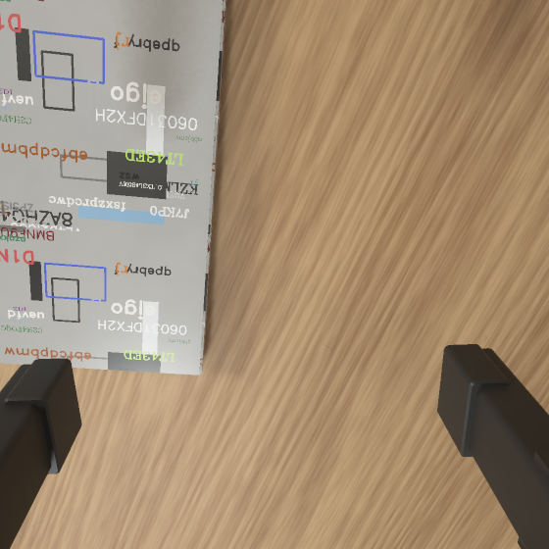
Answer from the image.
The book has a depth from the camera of 8.1 inches.
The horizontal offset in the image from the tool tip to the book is 2.3 inches left.
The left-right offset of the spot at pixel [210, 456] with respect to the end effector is 1.0 inches left.
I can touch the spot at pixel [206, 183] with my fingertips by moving 0.8 inches left, 1.6 inches up and 3.2 inches forward.
